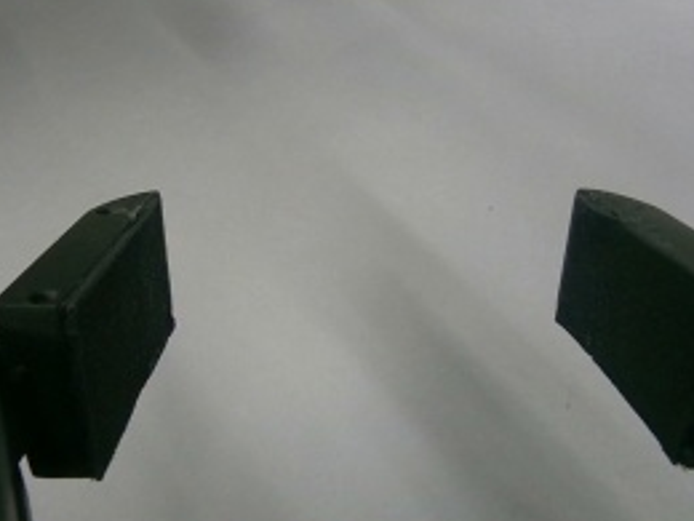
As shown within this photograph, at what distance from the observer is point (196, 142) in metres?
0.199

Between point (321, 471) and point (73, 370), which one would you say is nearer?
point (73, 370)

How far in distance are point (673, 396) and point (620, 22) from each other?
158 millimetres

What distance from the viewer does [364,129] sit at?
7.49 inches

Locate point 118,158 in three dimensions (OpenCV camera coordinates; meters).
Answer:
(-0.081, -0.036, 0.202)

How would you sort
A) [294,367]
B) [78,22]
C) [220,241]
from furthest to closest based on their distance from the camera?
[78,22], [220,241], [294,367]

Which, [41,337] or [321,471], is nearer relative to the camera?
[41,337]

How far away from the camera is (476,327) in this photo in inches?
6.17

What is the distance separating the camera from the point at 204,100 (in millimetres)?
207

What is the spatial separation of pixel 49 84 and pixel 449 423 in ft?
0.650

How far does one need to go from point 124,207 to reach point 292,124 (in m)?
0.109

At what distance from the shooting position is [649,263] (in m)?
0.082

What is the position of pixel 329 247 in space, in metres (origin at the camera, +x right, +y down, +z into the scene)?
(-0.005, -0.004, 0.174)

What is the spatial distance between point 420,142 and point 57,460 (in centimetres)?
14.1

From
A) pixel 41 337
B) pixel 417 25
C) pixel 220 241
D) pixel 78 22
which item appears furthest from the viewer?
pixel 78 22

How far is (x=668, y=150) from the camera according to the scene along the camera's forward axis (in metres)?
0.170

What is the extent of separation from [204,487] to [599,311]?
107mm

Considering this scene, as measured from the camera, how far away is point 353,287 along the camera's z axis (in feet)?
0.548

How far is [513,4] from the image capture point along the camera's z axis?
0.204m

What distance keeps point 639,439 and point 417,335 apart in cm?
5.7

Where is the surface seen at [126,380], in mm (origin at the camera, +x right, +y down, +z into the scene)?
(-32, 18, 84)

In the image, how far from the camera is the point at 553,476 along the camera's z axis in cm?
13.8

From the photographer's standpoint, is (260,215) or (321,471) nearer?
(321,471)
